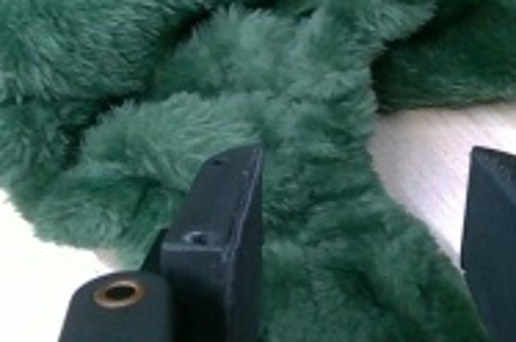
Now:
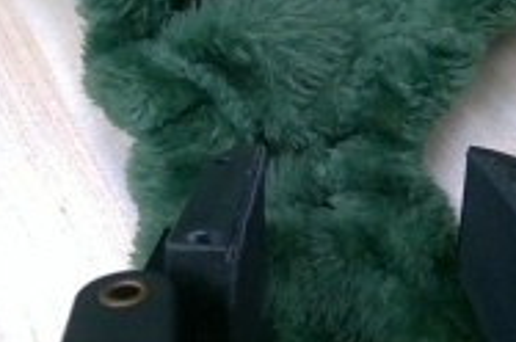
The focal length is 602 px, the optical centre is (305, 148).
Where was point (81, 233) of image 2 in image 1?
hidden
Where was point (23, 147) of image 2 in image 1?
hidden
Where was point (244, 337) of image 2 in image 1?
on the gripper
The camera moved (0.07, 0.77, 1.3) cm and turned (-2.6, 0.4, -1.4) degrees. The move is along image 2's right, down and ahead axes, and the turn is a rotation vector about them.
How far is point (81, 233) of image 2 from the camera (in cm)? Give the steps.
Match in image 1: hidden, so can't triangulate
Depth by eye ≈ 13.0 cm
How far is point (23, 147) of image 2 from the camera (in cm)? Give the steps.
Match in image 1: hidden, so can't triangulate
Depth by eye ≈ 14.0 cm
